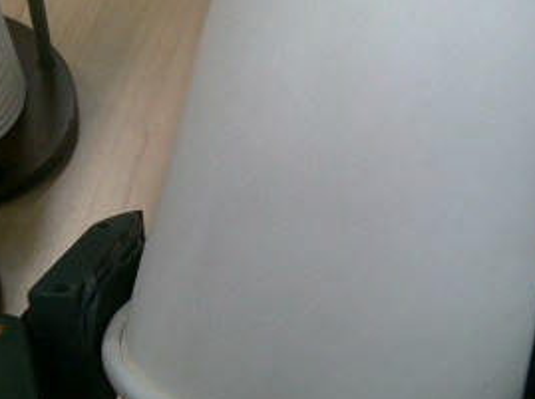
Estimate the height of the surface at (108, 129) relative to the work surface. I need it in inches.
about 0.0 in

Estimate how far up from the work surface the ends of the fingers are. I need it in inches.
about 3.5 in

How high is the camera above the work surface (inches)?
about 7.5 in

